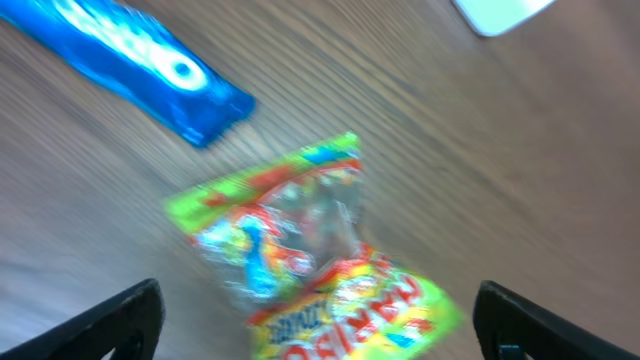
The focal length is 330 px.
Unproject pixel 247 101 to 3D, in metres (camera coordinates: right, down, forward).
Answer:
(-0.049, -0.054, 0.229)

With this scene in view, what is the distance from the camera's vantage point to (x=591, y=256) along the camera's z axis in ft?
1.082

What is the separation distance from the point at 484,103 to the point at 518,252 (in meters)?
0.145

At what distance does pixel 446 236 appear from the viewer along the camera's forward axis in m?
0.286

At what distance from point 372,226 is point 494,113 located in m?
0.163

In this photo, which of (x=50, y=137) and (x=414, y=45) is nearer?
(x=50, y=137)

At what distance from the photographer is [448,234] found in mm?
287

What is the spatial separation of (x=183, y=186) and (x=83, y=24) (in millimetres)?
112

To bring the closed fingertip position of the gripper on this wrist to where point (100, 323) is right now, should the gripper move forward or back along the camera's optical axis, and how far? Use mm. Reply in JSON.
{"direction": "back", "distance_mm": 26}

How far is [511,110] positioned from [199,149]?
28.7cm

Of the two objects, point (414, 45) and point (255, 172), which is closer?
point (255, 172)

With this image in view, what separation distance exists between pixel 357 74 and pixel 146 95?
0.527 feet

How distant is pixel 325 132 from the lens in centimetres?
26.2

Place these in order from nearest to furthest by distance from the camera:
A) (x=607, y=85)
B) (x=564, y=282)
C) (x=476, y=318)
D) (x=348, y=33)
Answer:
1. (x=476, y=318)
2. (x=348, y=33)
3. (x=564, y=282)
4. (x=607, y=85)

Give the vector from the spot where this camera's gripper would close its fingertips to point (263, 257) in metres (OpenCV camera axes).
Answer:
(-0.037, 0.020, 0.130)

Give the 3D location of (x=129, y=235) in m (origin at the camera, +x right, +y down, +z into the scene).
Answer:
(-0.129, 0.039, 0.222)

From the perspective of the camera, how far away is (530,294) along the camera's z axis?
12.10 inches

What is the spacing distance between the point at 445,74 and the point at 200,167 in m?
0.227

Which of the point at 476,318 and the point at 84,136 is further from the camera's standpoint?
the point at 84,136

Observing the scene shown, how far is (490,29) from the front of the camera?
300 mm

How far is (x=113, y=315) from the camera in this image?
0.238 feet

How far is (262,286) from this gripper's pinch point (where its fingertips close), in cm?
14.2

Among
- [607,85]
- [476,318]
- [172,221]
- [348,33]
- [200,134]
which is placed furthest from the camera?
[607,85]

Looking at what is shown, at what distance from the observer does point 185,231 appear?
0.757ft

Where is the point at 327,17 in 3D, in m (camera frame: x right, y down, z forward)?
(0.009, -0.133, 0.267)

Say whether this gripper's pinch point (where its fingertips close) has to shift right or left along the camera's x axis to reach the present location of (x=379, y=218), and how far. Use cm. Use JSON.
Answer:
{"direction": "right", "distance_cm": 5.2}

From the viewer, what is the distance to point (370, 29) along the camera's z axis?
0.906 feet
